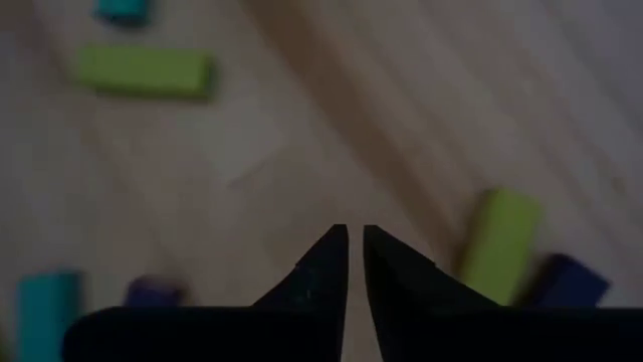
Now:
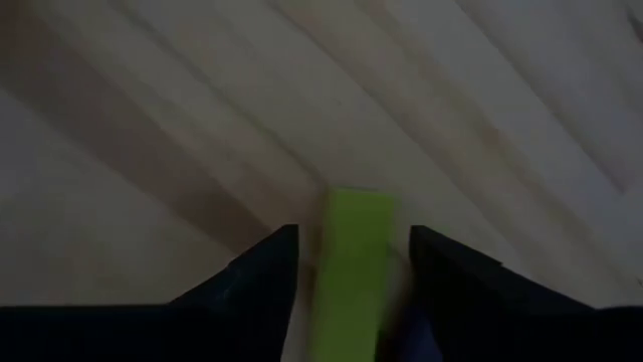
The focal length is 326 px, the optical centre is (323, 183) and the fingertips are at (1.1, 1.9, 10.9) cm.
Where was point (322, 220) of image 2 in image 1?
[480, 215]
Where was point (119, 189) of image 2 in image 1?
[346, 158]
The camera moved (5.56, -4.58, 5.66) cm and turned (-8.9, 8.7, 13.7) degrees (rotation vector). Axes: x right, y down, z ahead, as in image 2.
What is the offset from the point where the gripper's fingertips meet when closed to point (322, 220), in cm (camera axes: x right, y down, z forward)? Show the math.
Same point in image 1: (480, 215)
Lens distortion: small
With the camera's turn undone = (480, 215) rotated by (8.9, -8.7, -13.7) degrees = (421, 134)
Disparity in x = 421 - 322 = 99 px
Pixels from centre = 421 - 323 = 98 px
Depth = (focal length · move right - pixels from centre · move ahead) / disparity = (326 · 5.56 - 98 · 5.66) / 99 = (1812.56 - 554.68) / 99 = 1257.88 / 99 = 12.7 cm
Right of the camera = (x - centre x) · depth / focal length = (322 - 323) · 12.7 / 326 = 0.0 cm
Down from the camera = (y - centre y) · depth / focal length = (220 - 183) · 12.7 / 326 = 1.4 cm
Offset = (right, down, depth) - fingertips = (0.0, 1.4, 12.7) - (1.1, 1.9, 10.9) = (-1.1, -0.5, 1.8) cm
Is that point where the fingertips would close? no
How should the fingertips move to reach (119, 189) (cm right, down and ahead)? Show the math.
Same point in image 1: (346, 158)
Lens distortion: small
With the camera's turn undone = (346, 158) rotated by (8.9, -8.7, -13.7) degrees = (284, 107)
Disparity in x = 284 - 119 = 165 px
Pixels from centre = 284 - 323 = -39 px
Depth = (focal length · move right - pixels from centre · move ahead) / disparity = (326 · 5.56 - (-39) · 5.66) / 165 = (1812.56 - (-220.74)) / 165 = 2033.3 / 165 = 12.3 cm
Right of the camera = (x - centre x) · depth / focal length = (119 - 323) · 12.3 / 326 = -7.7 cm
Down from the camera = (y - centre y) · depth / focal length = (189 - 183) · 12.3 / 326 = 0.2 cm
Offset = (right, down, depth) - fingertips = (-7.7, 0.2, 12.3) - (1.1, 1.9, 10.9) = (-8.8, -1.7, 1.4) cm
Is that point where the fingertips would close? no
